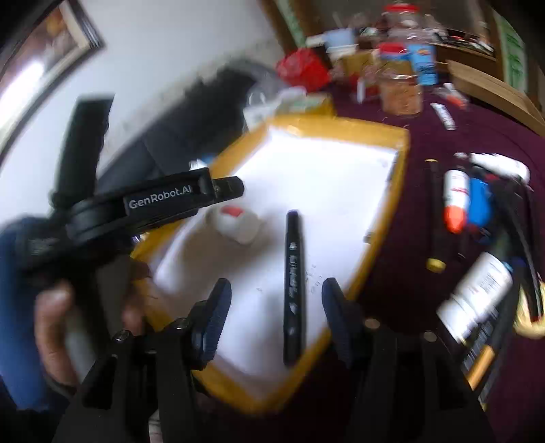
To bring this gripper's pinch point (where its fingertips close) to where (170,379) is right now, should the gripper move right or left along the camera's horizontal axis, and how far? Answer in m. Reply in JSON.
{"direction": "left", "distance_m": 0.033}

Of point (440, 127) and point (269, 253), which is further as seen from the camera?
point (440, 127)

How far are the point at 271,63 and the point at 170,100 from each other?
885 mm

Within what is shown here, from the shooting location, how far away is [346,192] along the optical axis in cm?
21.8

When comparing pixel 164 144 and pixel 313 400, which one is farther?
pixel 164 144

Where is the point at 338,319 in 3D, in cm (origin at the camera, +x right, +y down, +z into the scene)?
(2.8, 3.9, 8.3)

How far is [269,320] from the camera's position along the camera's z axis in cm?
16.2

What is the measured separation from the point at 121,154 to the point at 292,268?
1.20 m

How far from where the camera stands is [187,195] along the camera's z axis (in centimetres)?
10.5

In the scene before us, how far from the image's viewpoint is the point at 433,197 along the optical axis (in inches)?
6.45

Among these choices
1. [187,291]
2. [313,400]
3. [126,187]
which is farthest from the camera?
[187,291]

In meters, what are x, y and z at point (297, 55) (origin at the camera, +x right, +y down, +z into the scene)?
(0.126, -0.945, 0.840)

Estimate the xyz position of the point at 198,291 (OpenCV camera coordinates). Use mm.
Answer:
(-77, 63, 200)

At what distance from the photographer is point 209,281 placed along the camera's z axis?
20.4 centimetres

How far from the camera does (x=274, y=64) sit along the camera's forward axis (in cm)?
133.1

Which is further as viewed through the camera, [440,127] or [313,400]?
[440,127]

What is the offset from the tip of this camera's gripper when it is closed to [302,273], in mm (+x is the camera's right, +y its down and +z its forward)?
(23, 0, 43)

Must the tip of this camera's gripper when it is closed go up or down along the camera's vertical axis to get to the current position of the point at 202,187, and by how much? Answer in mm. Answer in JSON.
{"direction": "up", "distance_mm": 60}

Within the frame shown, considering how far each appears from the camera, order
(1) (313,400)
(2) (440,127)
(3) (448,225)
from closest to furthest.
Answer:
(1) (313,400), (3) (448,225), (2) (440,127)

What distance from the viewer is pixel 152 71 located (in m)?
0.86

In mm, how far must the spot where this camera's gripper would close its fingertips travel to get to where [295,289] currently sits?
36

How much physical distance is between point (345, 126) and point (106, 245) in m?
0.29

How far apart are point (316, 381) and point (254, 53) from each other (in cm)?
183.6

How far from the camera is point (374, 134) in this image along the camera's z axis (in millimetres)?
229

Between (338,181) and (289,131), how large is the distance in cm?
14.0

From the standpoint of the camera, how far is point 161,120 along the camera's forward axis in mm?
931

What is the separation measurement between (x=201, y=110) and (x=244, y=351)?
123.0 centimetres
